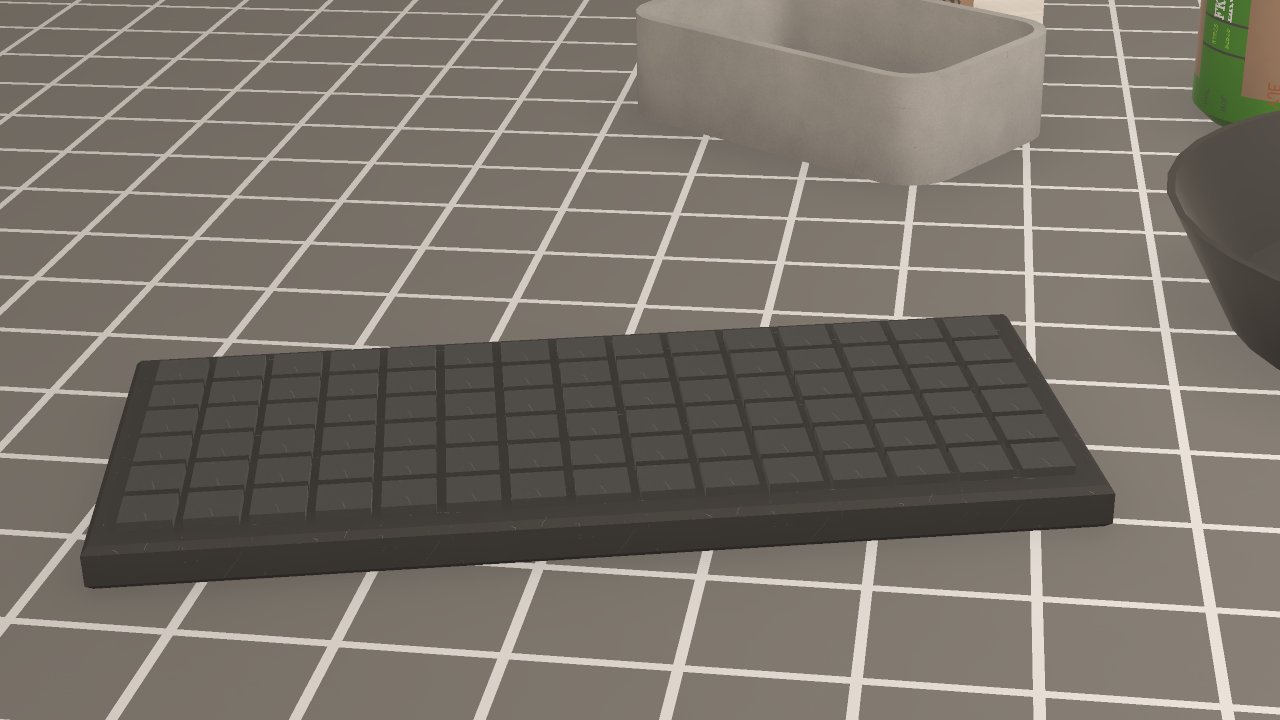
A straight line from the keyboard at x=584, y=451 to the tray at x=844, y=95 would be 307 millimetres long.
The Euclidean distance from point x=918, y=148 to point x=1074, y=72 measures 181 millimetres.
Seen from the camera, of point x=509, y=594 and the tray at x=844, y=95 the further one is the tray at x=844, y=95.
